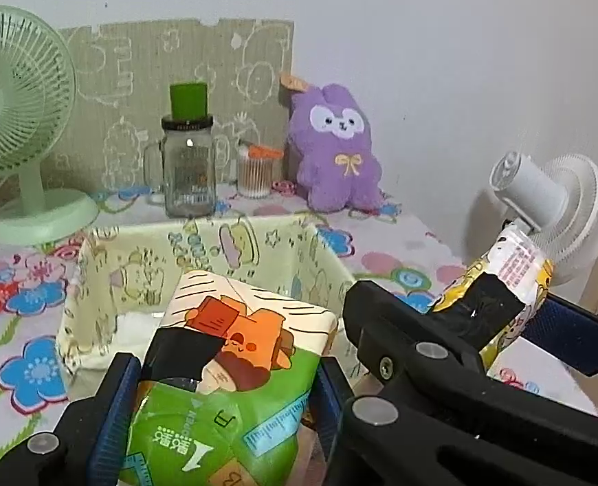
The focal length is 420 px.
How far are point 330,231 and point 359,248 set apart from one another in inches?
2.23

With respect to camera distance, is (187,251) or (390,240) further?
(390,240)

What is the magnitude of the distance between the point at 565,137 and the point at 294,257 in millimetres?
944

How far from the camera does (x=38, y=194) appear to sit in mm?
520

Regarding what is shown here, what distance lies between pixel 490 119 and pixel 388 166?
0.278 meters

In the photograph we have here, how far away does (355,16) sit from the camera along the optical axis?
661mm

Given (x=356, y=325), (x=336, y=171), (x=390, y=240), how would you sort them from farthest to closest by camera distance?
1. (x=336, y=171)
2. (x=390, y=240)
3. (x=356, y=325)

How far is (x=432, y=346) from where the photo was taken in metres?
0.083

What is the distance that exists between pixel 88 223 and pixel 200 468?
1.790ft

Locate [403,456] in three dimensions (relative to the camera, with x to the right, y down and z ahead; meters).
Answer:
(0.016, 0.030, 0.054)

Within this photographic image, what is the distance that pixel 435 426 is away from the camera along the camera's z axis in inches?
2.37

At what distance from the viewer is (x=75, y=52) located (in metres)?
0.553

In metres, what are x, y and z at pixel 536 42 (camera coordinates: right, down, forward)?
(0.568, -0.451, 0.785)

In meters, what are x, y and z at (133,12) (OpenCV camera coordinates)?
(-0.243, -0.366, 0.553)

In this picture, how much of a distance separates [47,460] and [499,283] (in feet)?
0.419

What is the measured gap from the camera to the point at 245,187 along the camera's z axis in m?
0.673

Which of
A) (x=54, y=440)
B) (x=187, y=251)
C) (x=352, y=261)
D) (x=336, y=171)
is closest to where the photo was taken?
(x=54, y=440)

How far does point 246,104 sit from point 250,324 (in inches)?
24.52

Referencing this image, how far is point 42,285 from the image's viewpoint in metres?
0.409

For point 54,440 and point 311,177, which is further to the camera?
point 311,177

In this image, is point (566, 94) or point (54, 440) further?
point (566, 94)

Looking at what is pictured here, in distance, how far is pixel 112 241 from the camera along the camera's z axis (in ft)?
1.084

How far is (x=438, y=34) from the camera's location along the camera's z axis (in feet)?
2.354
